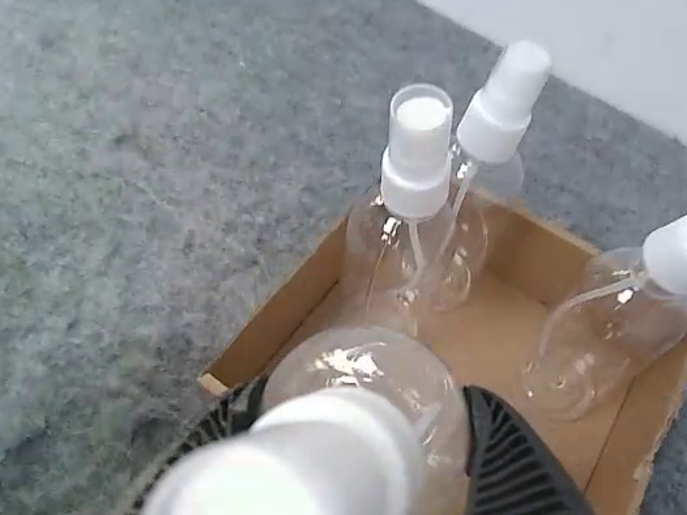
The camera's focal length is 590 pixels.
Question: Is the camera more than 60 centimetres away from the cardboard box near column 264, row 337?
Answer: no

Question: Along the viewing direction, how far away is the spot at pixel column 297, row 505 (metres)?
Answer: From where the picture was taken, the spot at pixel column 297, row 505 is about 0.063 metres away.

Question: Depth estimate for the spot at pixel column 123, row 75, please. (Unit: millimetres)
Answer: The z-distance from the camera to the spot at pixel column 123, row 75 is 384 millimetres.

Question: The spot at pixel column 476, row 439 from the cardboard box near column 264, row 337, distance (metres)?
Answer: The distance of the spot at pixel column 476, row 439 from the cardboard box near column 264, row 337 is about 0.158 metres.

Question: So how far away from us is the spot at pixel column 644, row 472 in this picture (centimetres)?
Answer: The distance between the lens and the spot at pixel column 644, row 472 is 21.0 centimetres.

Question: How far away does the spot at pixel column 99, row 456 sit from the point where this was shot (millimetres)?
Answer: From where the picture was taken, the spot at pixel column 99, row 456 is about 253 millimetres away.

